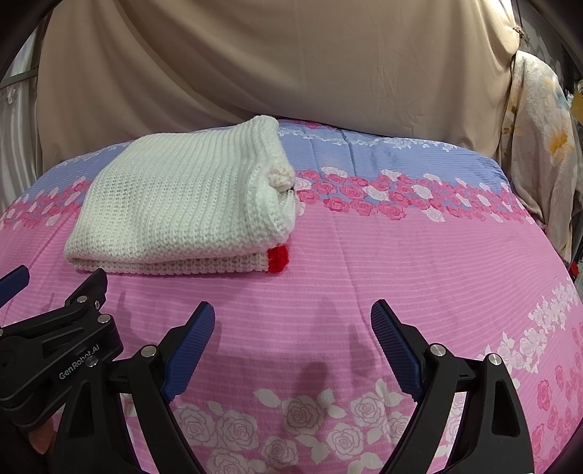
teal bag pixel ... not in the image
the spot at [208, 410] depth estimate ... 9.6 centimetres
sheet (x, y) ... [419, 255]
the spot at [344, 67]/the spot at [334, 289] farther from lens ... the spot at [344, 67]
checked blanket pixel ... checked blanket not visible
